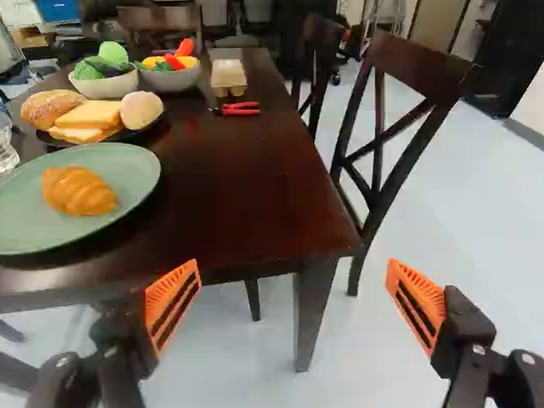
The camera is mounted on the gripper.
Of the croissant at pixel (80, 190) and the dark plate at pixel (150, 126), the one in front from the camera's view is the croissant.
The surface at (471, 256) sits 107 cm from the camera.
The distance from the camera to the surface at (396, 68) is 58 cm.
Of the surface at (93, 274) and the surface at (480, 350), the camera is farther from the surface at (93, 274).
The nearer to the camera, of the surface at (480, 149) and the surface at (467, 221), is the surface at (467, 221).
From the viewpoint of this photo, the surface at (450, 253) is 109 cm away.
The segment joining the dark plate at pixel (150, 126) and the croissant at pixel (80, 190) has a length of 25 cm.
